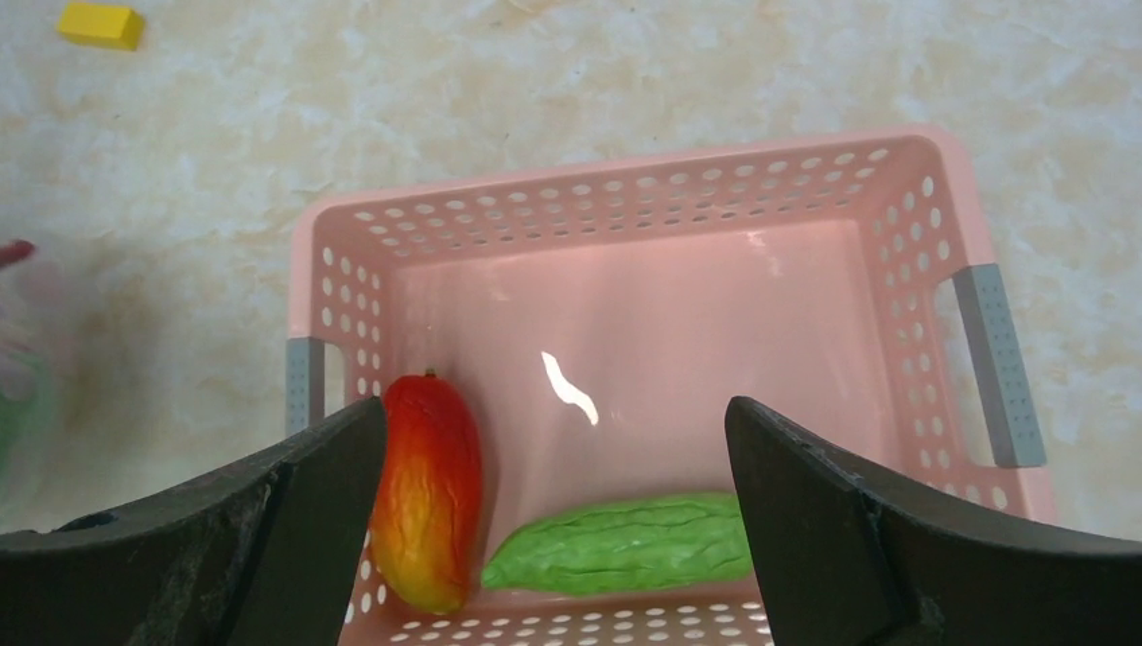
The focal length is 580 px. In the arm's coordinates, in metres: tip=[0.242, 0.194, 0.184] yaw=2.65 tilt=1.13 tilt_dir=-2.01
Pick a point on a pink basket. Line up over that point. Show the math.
Pink basket: at (616, 292)
Going straight down, the gripper lands at: (596, 444)
Gap right in the picture ≈ 0.012 m
Gap up in the picture ≈ 0.084 m
Picture right, in the arm's axes = (cos(yaw), sin(yaw)) = (cos(2.65), sin(2.65)) = (-0.882, 0.472)
Picture up, in the arm's axes = (-sin(yaw), cos(yaw)) = (-0.472, -0.882)
Move = gap right * picture right + gap up * picture up = 0.012 * (-0.882, 0.472) + 0.084 * (-0.472, -0.882) = (-0.050, -0.068) m
New position = tip + move = (0.242, 0.194) + (-0.050, -0.068) = (0.192, 0.126) m
Distance to move = sqrt((-0.050)^2 + (-0.068)^2) = 0.084 m
Lined up before moving (within 0.02 m)? 0.084 >= 0.02, so no
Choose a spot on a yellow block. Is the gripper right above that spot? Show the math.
Yellow block: at (108, 34)
Going straight down, the gripper lands at: (596, 444)
Gap right in the picture ≈ -0.323 m
Gap up in the picture ≈ 0.271 m
Picture right, in the arm's axes = (cos(yaw), sin(yaw)) = (cos(2.65), sin(2.65)) = (-0.882, 0.472)
Picture up, in the arm's axes = (-sin(yaw), cos(yaw)) = (-0.472, -0.882)
Move = gap right * picture right + gap up * picture up = -0.323 * (-0.882, 0.472) + 0.271 * (-0.472, -0.882) = (0.157, -0.391) m
New position = tip + move = (0.242, 0.194) + (0.157, -0.391) = (0.399, -0.197) m
Distance to move = sqrt(0.157^2 + (-0.391)^2) = 0.421 m
Lined up (within 0.02 m)? 0.421 >= 0.02, so no
